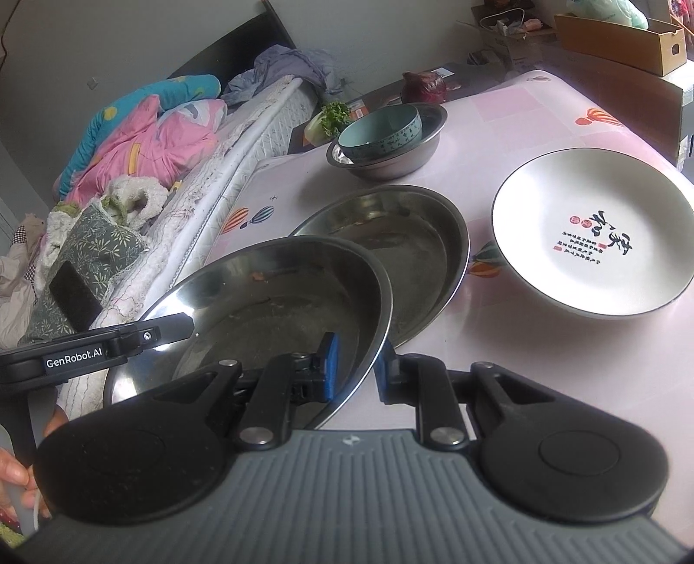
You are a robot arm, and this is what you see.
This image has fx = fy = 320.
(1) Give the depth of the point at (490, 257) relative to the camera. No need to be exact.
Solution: Roughly 0.26 m.
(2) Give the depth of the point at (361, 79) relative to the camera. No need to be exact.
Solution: Roughly 1.73 m.
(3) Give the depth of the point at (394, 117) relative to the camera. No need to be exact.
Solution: Roughly 0.42 m.
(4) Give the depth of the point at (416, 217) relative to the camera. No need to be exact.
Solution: Roughly 0.31 m.
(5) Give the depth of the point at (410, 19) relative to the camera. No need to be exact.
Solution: Roughly 1.43 m.
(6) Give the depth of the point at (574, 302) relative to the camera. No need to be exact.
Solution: Roughly 0.19 m.
